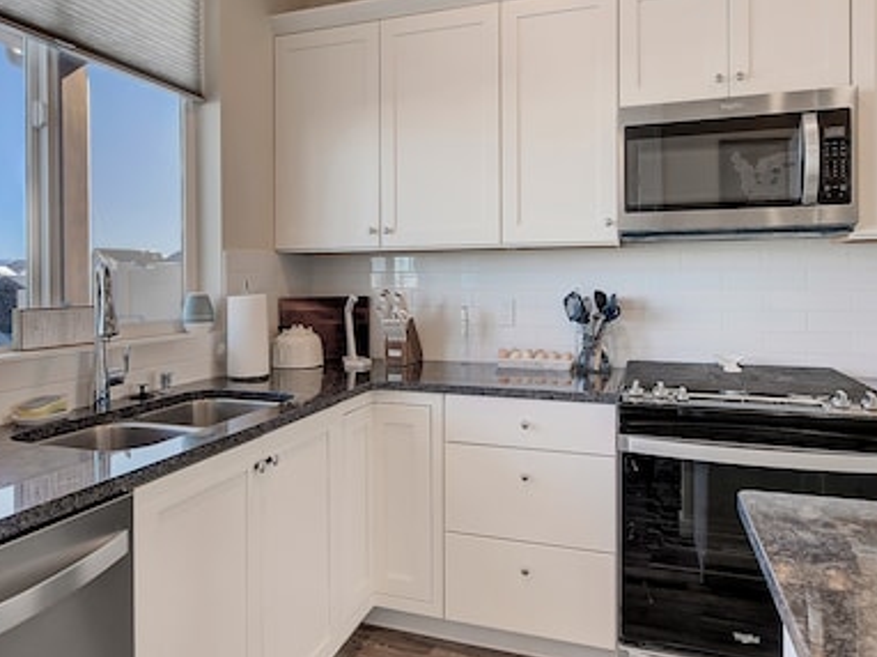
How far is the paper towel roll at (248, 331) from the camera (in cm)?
261.5
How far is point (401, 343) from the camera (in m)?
2.945
